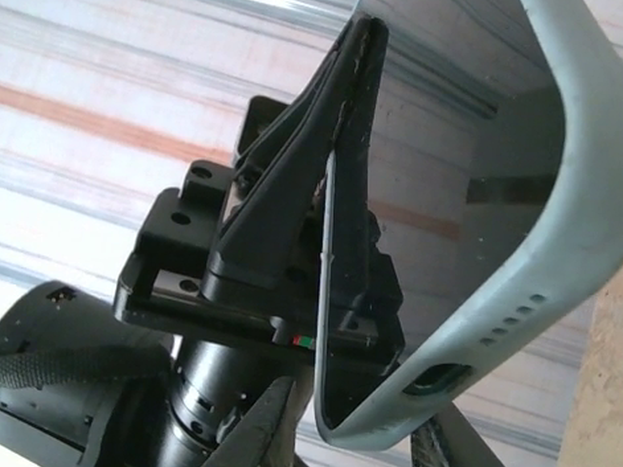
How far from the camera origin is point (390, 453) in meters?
0.650

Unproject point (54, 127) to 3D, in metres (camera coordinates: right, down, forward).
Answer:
(-0.352, -0.146, 0.741)

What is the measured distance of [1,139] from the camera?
0.744 metres

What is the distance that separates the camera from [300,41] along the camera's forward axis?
723mm

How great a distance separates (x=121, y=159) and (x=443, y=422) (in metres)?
0.716

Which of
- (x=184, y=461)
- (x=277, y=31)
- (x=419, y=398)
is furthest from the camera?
(x=277, y=31)

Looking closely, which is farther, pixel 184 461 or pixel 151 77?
pixel 151 77

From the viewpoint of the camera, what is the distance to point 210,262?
0.499 feet

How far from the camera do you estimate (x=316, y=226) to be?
166mm

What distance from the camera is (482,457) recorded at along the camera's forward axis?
0.069 meters

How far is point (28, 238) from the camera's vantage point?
72.3 cm

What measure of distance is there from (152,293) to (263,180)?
48 mm

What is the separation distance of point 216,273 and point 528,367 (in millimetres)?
604

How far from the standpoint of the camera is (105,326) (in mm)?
231

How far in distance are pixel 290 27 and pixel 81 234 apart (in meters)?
0.401

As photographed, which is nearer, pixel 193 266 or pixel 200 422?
pixel 193 266

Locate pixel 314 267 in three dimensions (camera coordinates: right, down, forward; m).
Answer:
(0.001, 0.010, 0.160)
